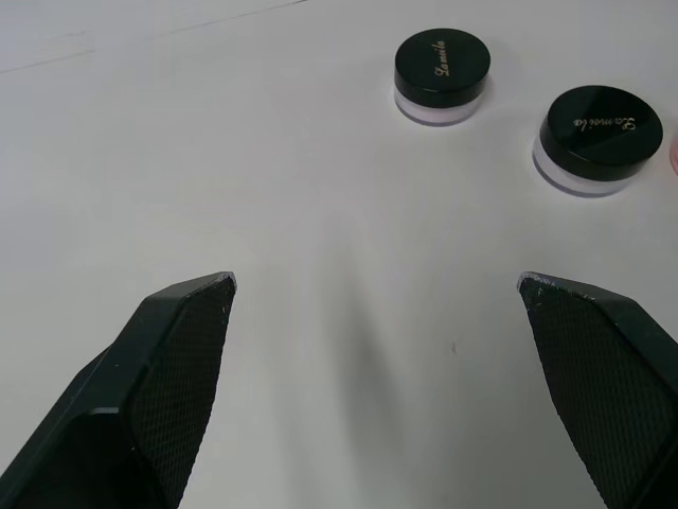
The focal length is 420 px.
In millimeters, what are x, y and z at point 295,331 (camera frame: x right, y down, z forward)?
(-20, 36, 189)

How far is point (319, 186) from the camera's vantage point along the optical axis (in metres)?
0.225

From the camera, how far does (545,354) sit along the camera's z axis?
0.089m

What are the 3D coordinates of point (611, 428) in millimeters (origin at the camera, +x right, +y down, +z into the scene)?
(45, 29, 67)

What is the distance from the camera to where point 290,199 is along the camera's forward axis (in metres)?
0.223

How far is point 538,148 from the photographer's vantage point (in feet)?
0.694

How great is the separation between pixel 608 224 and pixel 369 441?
14.9 cm

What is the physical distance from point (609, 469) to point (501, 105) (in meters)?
0.212

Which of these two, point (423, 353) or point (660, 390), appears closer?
point (660, 390)

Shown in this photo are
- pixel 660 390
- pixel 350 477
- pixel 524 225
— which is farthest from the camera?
pixel 524 225

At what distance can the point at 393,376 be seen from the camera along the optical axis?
0.174m

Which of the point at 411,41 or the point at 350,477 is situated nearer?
the point at 350,477

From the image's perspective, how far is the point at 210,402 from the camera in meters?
0.083

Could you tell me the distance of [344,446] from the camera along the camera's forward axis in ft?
0.537

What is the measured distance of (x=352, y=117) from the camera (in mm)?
245

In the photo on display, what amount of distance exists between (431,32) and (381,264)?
140 mm

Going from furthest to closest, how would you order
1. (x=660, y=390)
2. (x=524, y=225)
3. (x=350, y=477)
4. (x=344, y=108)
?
1. (x=344, y=108)
2. (x=524, y=225)
3. (x=350, y=477)
4. (x=660, y=390)

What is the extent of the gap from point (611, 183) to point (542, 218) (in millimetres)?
37

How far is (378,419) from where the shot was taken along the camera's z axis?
0.167 metres

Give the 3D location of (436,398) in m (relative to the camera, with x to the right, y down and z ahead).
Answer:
(0.039, 0.058, 0.166)

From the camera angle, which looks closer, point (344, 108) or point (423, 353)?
point (423, 353)

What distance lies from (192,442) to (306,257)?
13.7cm

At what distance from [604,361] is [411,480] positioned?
10.8cm
